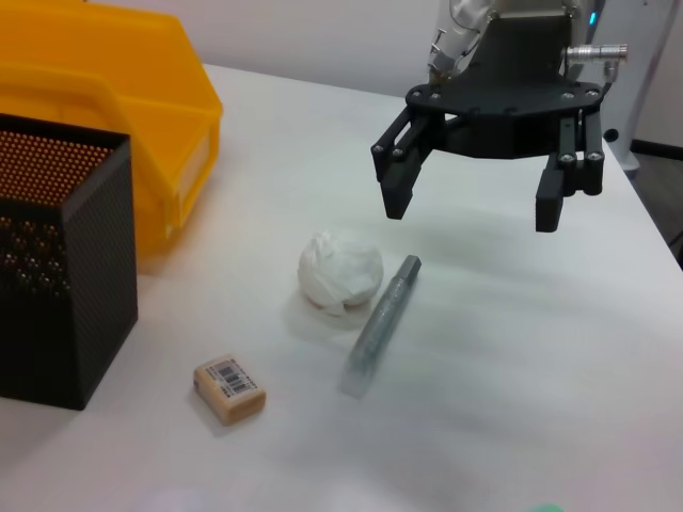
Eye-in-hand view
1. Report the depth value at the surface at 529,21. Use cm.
Approx. 34.2 centimeters.
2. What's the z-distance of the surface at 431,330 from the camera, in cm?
Approx. 38.5 centimeters.
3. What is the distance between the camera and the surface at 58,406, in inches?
Approx. 11.9 inches.
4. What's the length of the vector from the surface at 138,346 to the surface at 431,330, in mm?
Approx. 166 millimeters.
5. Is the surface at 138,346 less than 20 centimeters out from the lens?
No.
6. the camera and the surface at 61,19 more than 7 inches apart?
Yes.
